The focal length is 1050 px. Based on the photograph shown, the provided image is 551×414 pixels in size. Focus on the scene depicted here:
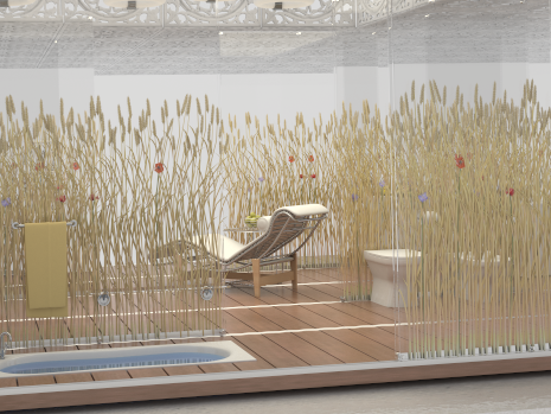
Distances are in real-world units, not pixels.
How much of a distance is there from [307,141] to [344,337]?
14.6 feet

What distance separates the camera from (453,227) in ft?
21.7

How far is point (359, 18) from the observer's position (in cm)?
902

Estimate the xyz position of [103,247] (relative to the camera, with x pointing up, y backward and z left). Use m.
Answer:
(-0.28, -7.27, 1.19)

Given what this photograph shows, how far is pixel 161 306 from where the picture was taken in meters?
7.40

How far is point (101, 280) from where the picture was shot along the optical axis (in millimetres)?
7273

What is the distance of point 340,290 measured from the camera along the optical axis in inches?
361

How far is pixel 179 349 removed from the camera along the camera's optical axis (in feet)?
23.6

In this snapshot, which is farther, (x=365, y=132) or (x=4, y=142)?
(x=365, y=132)

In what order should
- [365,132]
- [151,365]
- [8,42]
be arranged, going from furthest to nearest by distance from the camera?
1. [365,132]
2. [8,42]
3. [151,365]

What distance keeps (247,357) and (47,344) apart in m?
1.46

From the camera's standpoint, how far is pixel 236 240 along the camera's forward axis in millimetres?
11392

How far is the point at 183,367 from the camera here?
6.48m

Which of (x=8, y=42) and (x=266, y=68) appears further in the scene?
(x=266, y=68)

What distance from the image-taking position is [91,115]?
23.6 feet

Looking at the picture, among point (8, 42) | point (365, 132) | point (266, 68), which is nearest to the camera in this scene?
point (8, 42)

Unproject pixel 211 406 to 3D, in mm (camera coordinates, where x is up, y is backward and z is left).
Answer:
(-1158, -6182, 376)

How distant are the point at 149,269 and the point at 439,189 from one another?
2.12 metres

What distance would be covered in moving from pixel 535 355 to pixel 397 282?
1.02 meters

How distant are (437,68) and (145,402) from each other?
2.70 meters

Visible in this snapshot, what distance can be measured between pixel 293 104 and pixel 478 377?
525cm

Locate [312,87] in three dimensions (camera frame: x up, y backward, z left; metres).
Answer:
(1.32, -11.54, -0.40)

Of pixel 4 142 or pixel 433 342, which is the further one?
pixel 4 142
